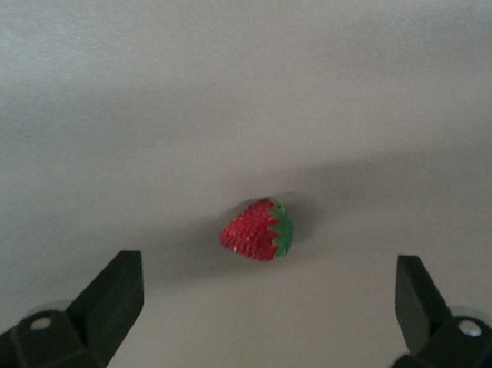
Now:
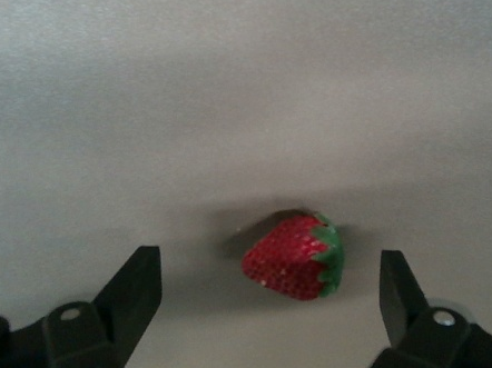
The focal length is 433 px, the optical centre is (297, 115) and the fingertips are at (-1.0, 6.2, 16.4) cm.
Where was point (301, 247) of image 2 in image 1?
[260, 222]
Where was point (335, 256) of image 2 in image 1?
[284, 227]
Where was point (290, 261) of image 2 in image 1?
[253, 232]
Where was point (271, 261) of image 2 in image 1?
[239, 233]
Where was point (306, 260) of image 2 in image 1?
[264, 231]
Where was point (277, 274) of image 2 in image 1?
[244, 242]
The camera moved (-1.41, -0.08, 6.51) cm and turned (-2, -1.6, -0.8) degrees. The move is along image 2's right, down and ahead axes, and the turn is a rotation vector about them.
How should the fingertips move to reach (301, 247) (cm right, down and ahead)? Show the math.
Match in image 1: (260, 222)
Lens distortion: small
Without the rotation = (260, 222) rotated by (2, 1.6, 0.8) degrees = (271, 205)
Disparity in y = 205 - 247 = -42 px
Pixels from centre = 205 - 115 = 90 px
Depth = (focal length * move down - pixels from centre * move ahead) / disparity = (433 * (-0.08) - 90 * 6.51) / (-42) = (-34.64 - 585.9) / (-42) = -620.54 / (-42) = 14.8 cm
Right of the camera = (x - centre x) * depth / focal length = (301 - 297) * 14.8 / 433 = 0.1 cm
Down from the camera = (y - centre y) * depth / focal length = (247 - 115) * 14.8 / 433 = 4.5 cm
From the fingertips = (right, down, depth) - fingertips = (0.1, 4.5, 14.8) - (-1.0, 6.2, 16.4) = (1.1, -1.7, -1.6) cm
If I closed now, would that point be between the fingertips? no
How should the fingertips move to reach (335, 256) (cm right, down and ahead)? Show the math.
Match in image 1: (284, 227)
Lens distortion: small
Without the rotation = (284, 227) rotated by (2, 1.6, 0.8) degrees = (295, 211)
Disparity in y = 211 - 256 = -45 px
Pixels from centre = 211 - 115 = 96 px
Depth = (focal length * move down - pixels from centre * move ahead) / disparity = (433 * (-0.08) - 96 * 6.51) / (-45) = (-34.64 - 624.96) / (-45) = -659.6 / (-45) = 14.7 cm
Right of the camera = (x - centre x) * depth / focal length = (335 - 297) * 14.7 / 433 = 1.3 cm
Down from the camera = (y - centre y) * depth / focal length = (256 - 115) * 14.7 / 433 = 4.8 cm
From the fingertips = (right, down, depth) - fingertips = (1.3, 4.8, 14.7) - (-1.0, 6.2, 16.4) = (2.3, -1.4, -1.7) cm
If I closed now, would that point be between the fingertips? maybe
